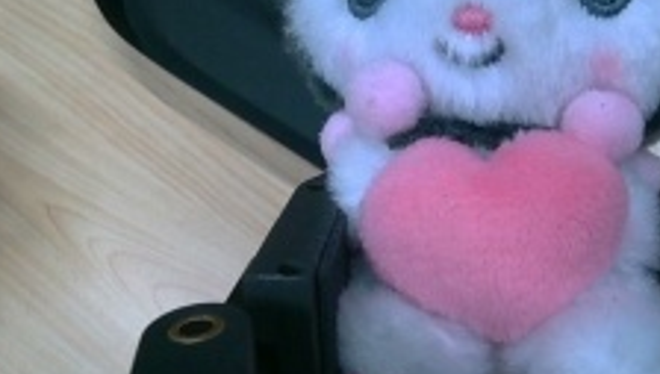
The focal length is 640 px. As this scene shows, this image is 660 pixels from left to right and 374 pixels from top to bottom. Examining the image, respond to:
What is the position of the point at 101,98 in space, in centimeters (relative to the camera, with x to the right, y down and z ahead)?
(-11.8, -4.6, 36.4)

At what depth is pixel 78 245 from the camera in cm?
34.8

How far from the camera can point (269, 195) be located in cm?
32.4

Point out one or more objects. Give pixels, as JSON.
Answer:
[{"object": "plush toy", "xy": [514, 139]}]

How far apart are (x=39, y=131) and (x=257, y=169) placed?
4.93 inches

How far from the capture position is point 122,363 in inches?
12.86

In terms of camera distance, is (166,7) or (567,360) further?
(166,7)

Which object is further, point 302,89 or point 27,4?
point 27,4

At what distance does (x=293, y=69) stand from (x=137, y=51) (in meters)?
0.090

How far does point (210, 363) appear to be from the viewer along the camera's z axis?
65 mm

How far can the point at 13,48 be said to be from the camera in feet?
1.271

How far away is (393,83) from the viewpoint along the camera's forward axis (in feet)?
0.240

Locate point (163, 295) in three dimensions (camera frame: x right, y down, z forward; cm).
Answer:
(-7.8, 5.3, 32.8)

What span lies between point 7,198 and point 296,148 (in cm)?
15.8

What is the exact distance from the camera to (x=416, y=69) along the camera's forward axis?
7.4 centimetres

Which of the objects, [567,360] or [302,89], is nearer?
[567,360]

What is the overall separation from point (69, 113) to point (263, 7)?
0.387 feet

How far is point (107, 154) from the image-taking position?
0.355 metres
